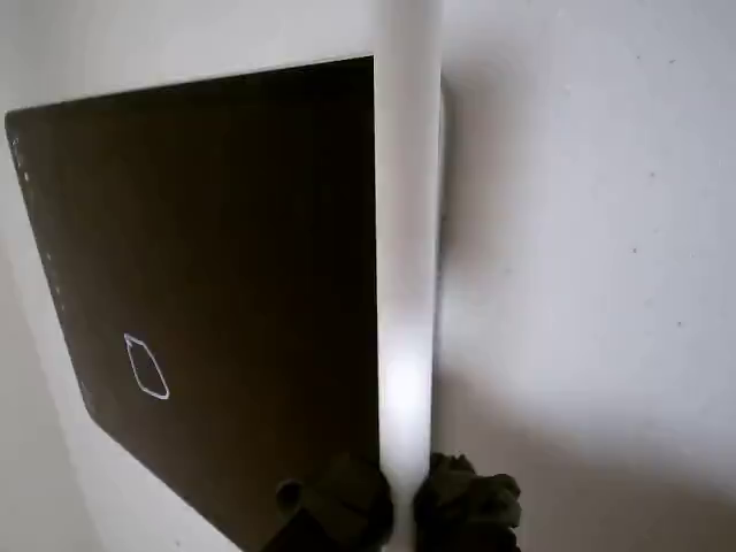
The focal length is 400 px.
Find the depth of point x=351, y=124.
(1) 45 millimetres
(2) 15 millimetres
(3) 78 millimetres
(4) 25 millimetres
3
Could you estimate how far point x=258, y=81 is from the camera?
(1) 39 millimetres
(2) 59 millimetres
(3) 90 millimetres
(4) 26 millimetres
3
How far does the camera sit from point x=354, y=81?
(1) 76 millimetres
(2) 49 millimetres
1
Can you tell how far point x=261, y=83 is from the camera?
(1) 89 millimetres
(2) 52 millimetres
1
Point x=261, y=83 is how far from point x=354, y=81?
(1) 54 millimetres
(2) 25 millimetres
2
